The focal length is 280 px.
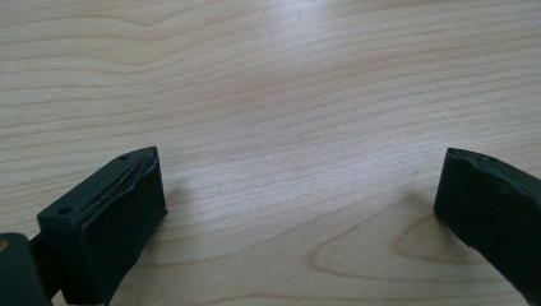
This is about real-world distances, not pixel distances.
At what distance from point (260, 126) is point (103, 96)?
2.71 inches

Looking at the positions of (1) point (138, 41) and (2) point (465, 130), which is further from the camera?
(1) point (138, 41)

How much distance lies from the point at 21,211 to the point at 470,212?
144 millimetres

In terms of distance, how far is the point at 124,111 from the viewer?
4.49 inches

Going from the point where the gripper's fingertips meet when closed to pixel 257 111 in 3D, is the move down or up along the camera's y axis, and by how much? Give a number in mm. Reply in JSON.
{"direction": "up", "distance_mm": 19}

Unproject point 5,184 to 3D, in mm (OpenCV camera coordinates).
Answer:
(-98, 11, 102)

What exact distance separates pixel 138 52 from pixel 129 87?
0.064 feet

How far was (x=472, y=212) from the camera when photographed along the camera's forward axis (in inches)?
2.88

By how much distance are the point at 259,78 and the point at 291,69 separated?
15mm

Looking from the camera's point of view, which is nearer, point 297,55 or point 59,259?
point 59,259

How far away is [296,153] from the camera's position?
105mm

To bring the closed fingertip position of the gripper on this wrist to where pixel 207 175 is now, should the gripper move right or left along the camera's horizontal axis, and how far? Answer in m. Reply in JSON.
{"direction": "left", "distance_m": 0.033}

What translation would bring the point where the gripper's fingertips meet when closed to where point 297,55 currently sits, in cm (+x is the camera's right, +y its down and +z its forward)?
(0.2, -4.6, 1.4)

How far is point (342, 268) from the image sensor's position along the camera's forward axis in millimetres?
88

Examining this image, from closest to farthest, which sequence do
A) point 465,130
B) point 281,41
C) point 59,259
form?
point 59,259 → point 465,130 → point 281,41

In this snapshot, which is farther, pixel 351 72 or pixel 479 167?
pixel 351 72

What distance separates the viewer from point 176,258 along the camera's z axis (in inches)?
3.56

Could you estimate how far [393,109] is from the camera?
11.3 cm

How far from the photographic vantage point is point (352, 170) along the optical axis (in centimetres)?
10.2

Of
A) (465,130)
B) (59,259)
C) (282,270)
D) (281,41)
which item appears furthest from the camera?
(281,41)

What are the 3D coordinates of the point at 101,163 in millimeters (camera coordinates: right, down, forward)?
(-64, 4, 105)

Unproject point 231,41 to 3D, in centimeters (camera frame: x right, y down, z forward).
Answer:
(-1.8, -5.2, 12.9)

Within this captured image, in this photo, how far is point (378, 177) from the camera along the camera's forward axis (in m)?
0.10

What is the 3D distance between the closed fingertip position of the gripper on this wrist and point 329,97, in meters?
0.03

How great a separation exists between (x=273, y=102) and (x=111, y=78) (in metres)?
0.07

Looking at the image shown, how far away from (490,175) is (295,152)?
0.06 m

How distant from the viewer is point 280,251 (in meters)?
0.09
